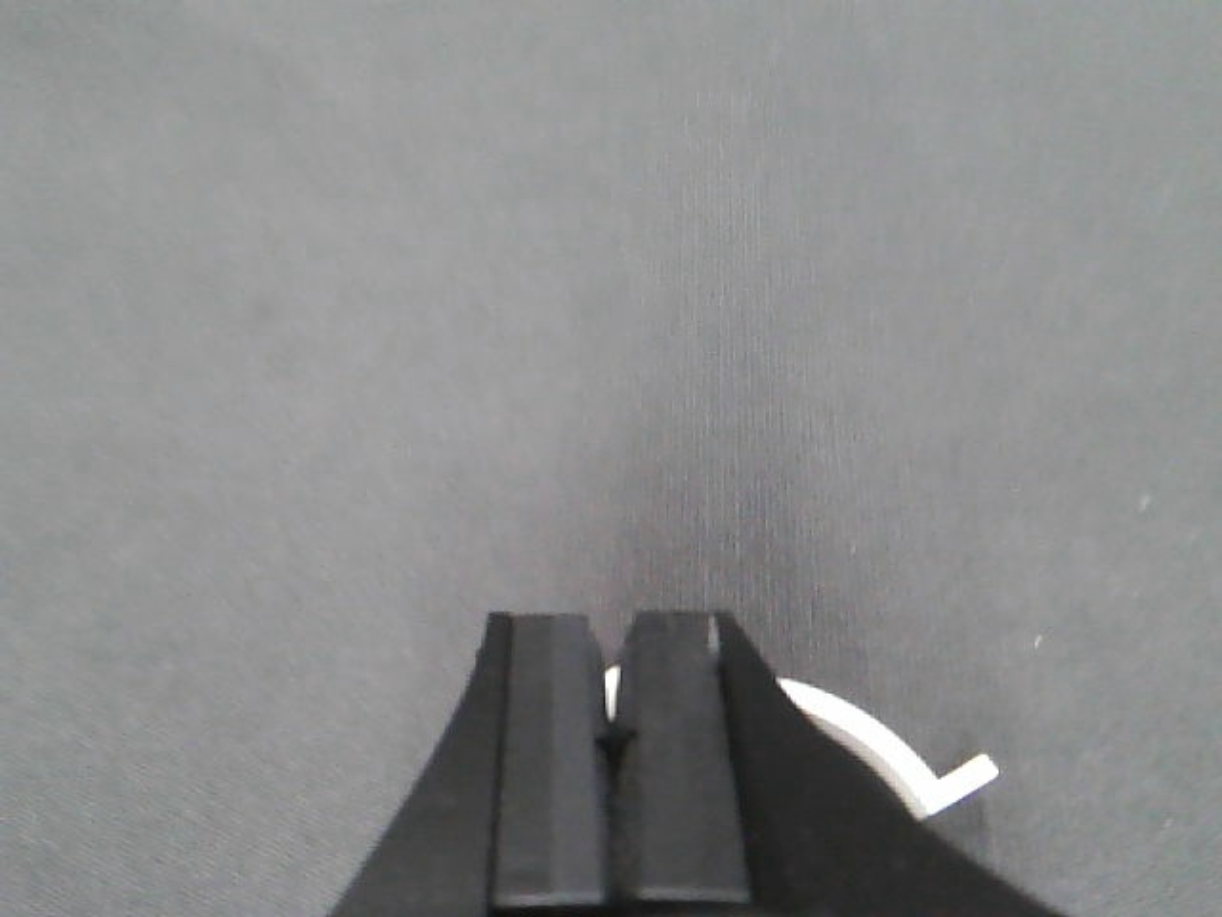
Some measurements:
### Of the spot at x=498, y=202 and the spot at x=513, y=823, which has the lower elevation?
The spot at x=498, y=202.

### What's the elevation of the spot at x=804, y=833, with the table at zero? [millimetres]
215mm.

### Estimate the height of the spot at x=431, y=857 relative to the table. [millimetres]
215mm.

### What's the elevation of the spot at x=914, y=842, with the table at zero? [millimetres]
215mm.

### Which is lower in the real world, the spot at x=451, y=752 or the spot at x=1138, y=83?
The spot at x=1138, y=83.

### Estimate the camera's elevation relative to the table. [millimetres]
294mm.

